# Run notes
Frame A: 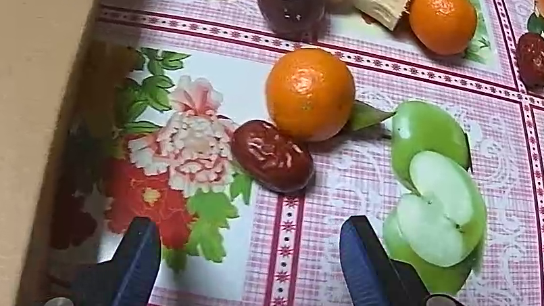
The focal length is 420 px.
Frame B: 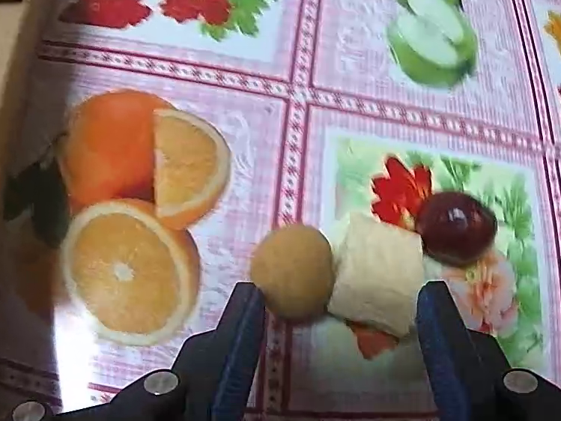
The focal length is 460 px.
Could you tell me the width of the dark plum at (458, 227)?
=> approximately 3.0 cm
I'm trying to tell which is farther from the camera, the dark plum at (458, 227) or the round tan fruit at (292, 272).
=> the dark plum
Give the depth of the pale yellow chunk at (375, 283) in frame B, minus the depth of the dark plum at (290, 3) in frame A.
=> -3.3 cm
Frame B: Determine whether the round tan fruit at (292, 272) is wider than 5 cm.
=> no
